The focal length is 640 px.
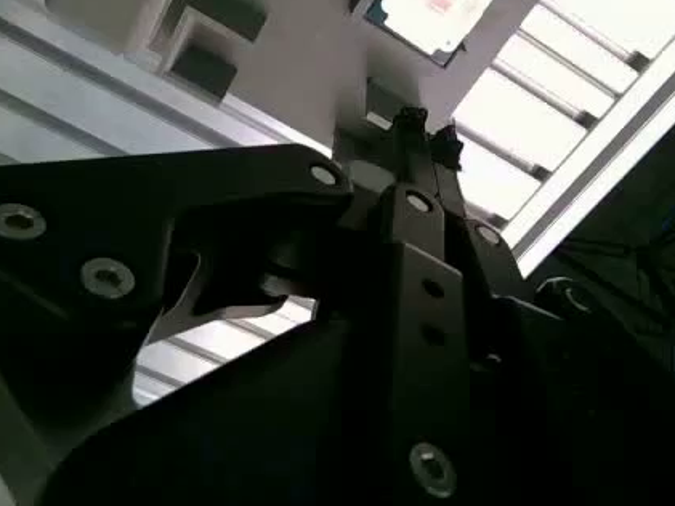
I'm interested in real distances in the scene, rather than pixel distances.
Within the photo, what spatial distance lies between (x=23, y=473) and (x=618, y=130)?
0.343 meters

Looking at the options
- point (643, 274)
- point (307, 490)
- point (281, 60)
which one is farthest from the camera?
point (643, 274)

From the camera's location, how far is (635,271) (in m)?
1.344

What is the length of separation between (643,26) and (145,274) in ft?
1.026

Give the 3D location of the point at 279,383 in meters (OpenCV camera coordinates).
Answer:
(-0.007, 0.015, 0.075)

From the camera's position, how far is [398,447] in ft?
0.214

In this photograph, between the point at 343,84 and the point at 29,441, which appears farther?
the point at 343,84

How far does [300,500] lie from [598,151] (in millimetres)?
334

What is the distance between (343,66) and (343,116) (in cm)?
2.8

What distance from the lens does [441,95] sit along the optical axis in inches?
12.94

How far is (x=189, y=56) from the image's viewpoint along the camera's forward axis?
1.009 ft

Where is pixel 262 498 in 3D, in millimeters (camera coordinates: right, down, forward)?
(-7, 23, 63)

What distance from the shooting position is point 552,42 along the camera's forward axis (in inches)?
12.42

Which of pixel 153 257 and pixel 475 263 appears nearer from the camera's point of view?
pixel 153 257

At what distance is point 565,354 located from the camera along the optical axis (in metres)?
0.093

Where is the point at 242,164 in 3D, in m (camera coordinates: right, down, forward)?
(-0.016, -0.015, 0.109)

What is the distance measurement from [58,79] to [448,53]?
209 mm

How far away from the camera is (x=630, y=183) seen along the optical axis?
1.306 m

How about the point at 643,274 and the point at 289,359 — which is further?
the point at 643,274

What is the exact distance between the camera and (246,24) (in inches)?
11.50

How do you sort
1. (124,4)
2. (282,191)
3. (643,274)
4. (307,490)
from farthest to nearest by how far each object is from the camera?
(643,274)
(124,4)
(282,191)
(307,490)

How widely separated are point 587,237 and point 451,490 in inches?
56.03

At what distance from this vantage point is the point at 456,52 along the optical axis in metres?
0.302
